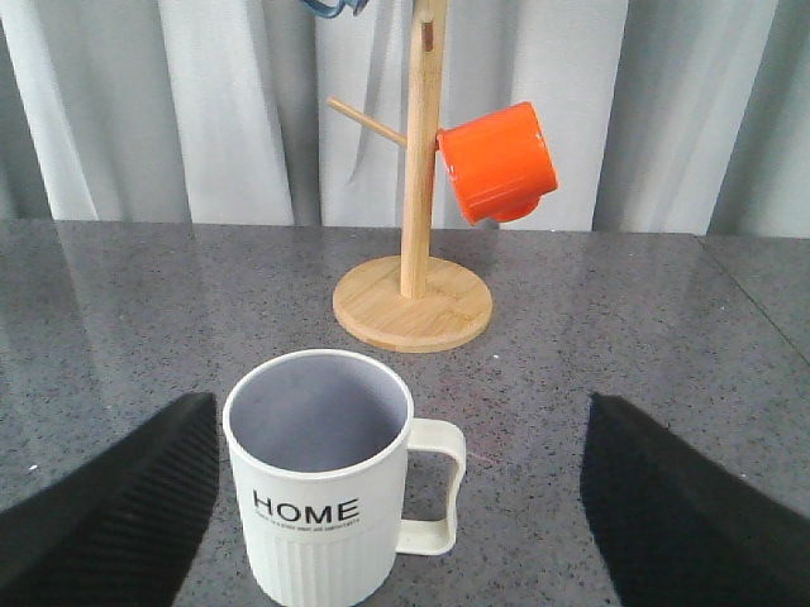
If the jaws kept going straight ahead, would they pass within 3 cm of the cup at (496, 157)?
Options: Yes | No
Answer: No
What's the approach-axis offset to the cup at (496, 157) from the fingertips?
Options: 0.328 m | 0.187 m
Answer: 0.328 m
